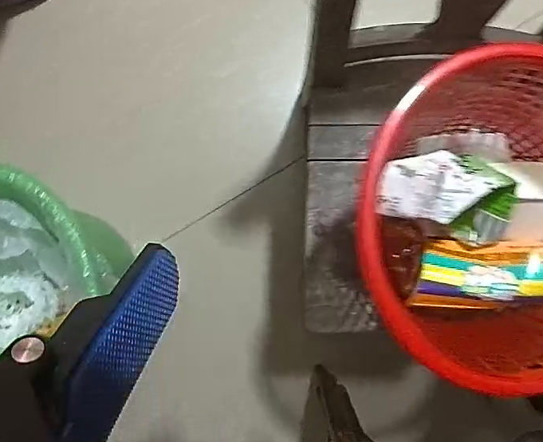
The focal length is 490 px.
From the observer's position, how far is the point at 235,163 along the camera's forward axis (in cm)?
66.8

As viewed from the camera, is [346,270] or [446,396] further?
[446,396]

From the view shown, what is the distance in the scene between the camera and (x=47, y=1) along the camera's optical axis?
678mm

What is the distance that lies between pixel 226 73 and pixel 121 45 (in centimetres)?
16.9

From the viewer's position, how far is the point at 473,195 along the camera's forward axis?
0.881 ft

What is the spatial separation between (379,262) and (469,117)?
0.537 ft

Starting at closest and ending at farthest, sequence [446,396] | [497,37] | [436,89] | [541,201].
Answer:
1. [436,89]
2. [541,201]
3. [497,37]
4. [446,396]

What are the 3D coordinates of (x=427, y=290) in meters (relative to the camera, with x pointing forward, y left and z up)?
(0.322, -0.104, -0.050)

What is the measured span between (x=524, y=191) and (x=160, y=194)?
0.485 metres

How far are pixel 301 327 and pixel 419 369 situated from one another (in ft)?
0.589

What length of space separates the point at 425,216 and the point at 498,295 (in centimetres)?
9.3

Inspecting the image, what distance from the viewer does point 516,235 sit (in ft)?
1.056

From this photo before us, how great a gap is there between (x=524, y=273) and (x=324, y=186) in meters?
0.180

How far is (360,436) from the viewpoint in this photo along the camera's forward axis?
0.507 meters

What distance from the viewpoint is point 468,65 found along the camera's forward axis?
247 mm

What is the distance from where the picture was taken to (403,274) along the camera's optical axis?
0.331m

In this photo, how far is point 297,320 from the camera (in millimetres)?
664

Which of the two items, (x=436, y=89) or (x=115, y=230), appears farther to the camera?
(x=115, y=230)

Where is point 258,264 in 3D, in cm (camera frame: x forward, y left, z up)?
(66.6, 1.8, -5.9)

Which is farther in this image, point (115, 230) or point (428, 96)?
point (115, 230)

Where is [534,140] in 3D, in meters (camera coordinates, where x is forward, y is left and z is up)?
(0.331, -0.198, 0.055)

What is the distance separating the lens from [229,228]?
26.24 inches

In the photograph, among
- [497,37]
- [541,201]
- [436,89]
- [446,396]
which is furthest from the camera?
[446,396]
